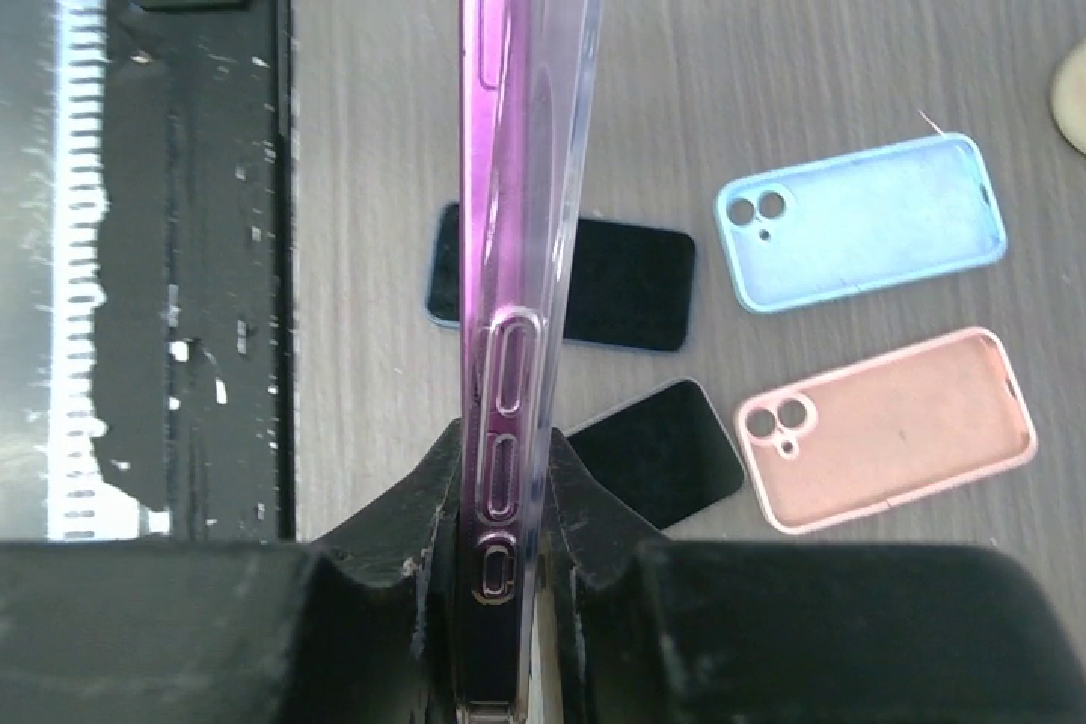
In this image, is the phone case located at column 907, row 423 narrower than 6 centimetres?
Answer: Nope
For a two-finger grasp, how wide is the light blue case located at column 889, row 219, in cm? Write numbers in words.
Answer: Eight centimetres
